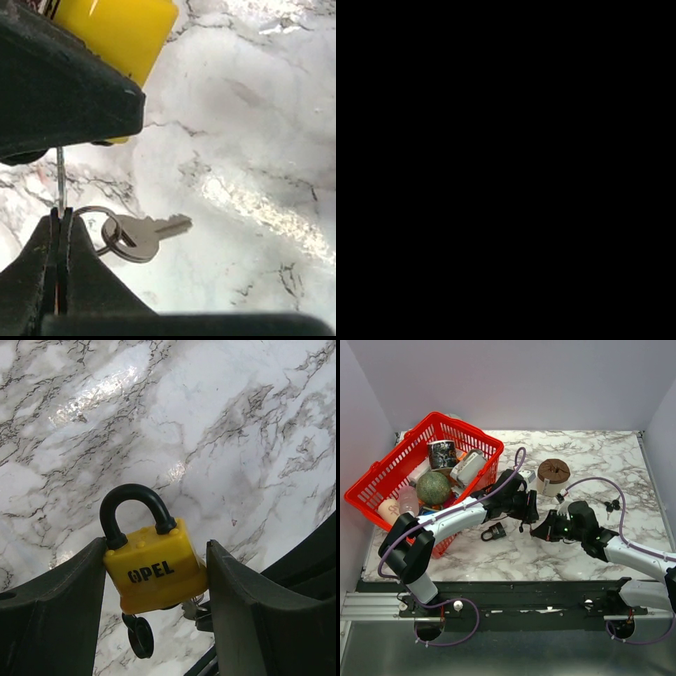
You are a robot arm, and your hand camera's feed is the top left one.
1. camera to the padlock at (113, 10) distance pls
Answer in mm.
Somewhere near 101 mm.
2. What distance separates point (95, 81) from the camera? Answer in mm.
The depth is 94 mm.
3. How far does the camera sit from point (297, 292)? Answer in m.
Approximately 0.206 m.
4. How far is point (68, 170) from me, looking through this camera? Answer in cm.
Estimated at 27.8 cm.
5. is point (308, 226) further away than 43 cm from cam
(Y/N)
N
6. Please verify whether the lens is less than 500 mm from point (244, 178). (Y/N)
Y
